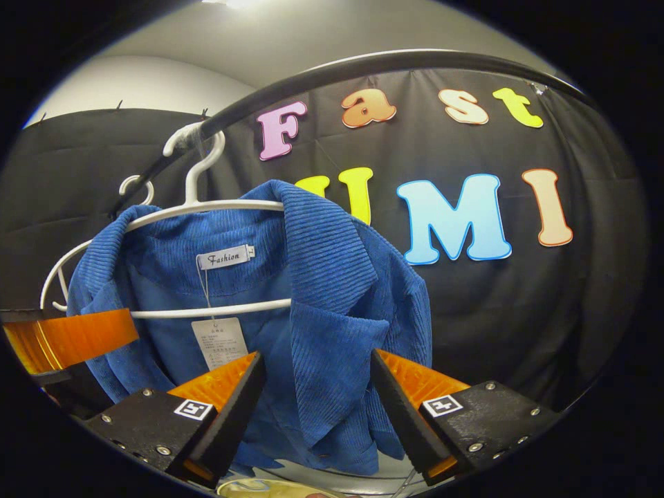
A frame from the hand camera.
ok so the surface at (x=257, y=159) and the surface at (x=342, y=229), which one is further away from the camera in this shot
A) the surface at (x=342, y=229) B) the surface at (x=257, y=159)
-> B)
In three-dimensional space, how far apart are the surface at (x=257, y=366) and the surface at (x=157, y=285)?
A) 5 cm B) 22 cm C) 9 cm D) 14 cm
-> D)
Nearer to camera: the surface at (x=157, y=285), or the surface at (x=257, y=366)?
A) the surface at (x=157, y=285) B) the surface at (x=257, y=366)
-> B)
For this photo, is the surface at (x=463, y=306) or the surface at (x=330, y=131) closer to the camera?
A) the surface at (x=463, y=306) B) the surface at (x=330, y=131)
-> A)
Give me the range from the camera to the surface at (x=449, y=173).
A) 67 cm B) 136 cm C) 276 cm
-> A)
